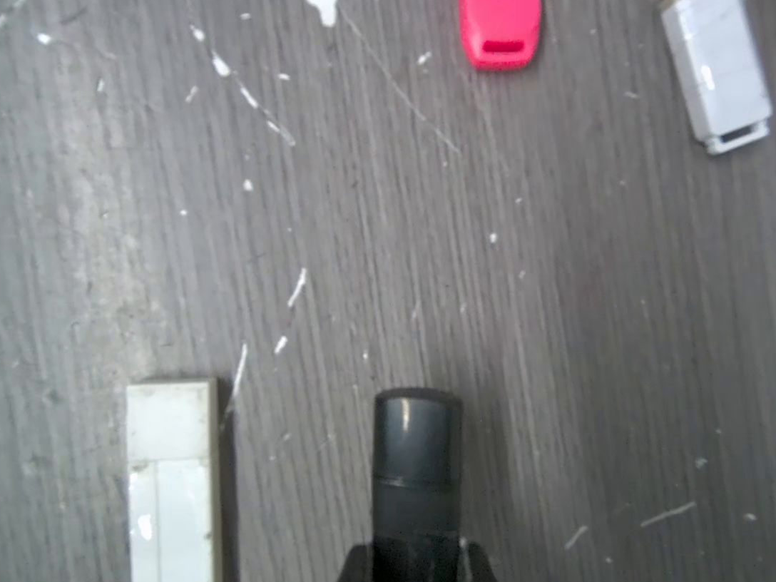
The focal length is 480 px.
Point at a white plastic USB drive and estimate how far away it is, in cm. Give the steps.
Location: (705, 18)
Endpoints: (670, 47), (749, 25)
Span in pixels = √((749 - 670)² + (47 - 25)²) = 82 px
Physical span ≈ 2.0 cm
Depth = focal length × physical span / span in pixels = 480 × 2.0 / 82 = 11.7 cm
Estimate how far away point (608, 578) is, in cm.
12.7
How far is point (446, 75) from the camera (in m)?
0.120
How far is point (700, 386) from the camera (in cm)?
13.0
